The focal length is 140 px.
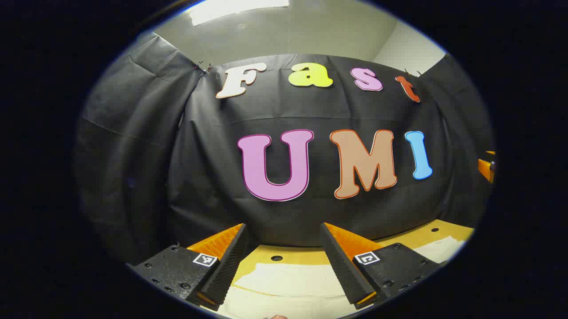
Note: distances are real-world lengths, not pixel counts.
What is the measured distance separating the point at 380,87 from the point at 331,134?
42.9cm

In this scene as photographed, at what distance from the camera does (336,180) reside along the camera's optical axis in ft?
1.843

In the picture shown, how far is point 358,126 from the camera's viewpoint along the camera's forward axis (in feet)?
1.849

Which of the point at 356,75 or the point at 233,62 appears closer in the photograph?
the point at 356,75

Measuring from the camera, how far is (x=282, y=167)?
0.585 metres

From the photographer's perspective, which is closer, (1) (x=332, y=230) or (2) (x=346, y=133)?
(1) (x=332, y=230)

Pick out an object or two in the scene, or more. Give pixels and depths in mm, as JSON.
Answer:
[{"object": "wooden table", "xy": [306, 254], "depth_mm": 535}]

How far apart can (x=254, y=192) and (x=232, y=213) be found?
0.185 meters

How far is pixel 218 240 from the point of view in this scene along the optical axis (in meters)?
0.096

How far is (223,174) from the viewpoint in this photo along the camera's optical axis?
1.958 ft

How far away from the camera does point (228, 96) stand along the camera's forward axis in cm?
60.8

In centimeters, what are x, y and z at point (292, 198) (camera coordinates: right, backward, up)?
(3.6, -57.3, -17.3)

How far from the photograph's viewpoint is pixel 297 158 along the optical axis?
0.573 m

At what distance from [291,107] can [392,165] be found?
57.4 centimetres

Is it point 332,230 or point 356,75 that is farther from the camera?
point 356,75

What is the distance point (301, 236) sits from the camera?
0.578 meters

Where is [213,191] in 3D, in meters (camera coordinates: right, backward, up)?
(-0.335, -0.609, -0.160)

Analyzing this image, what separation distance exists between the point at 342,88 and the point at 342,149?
0.346 metres
